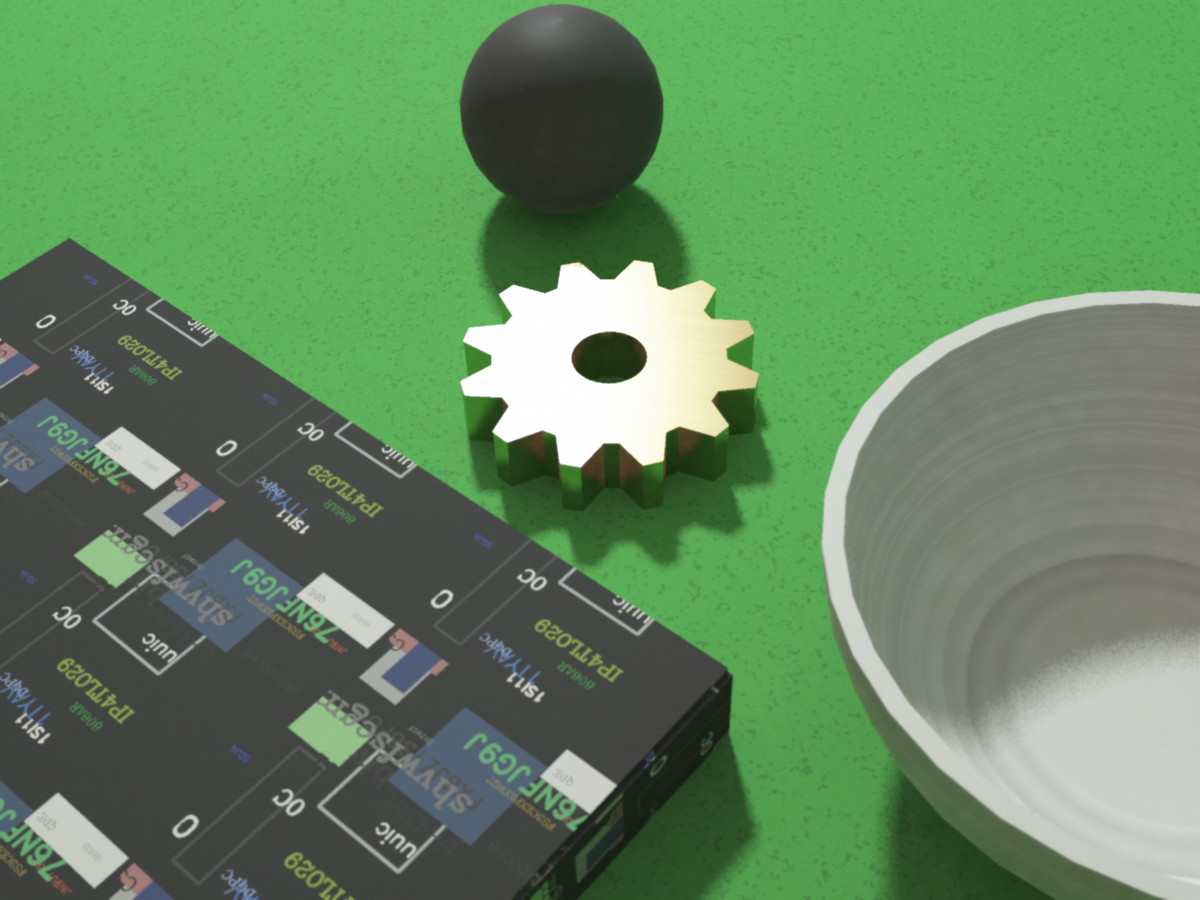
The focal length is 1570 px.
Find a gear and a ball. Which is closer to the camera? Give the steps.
Gear: pixel (610, 422), depth ≈ 28.1 cm
Ball: pixel (561, 108), depth ≈ 30.9 cm
Comparison: 28.1 < 30.9
Closer: gear
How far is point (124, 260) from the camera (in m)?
0.334
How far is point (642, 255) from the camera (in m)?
0.330
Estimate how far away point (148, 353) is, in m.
0.288
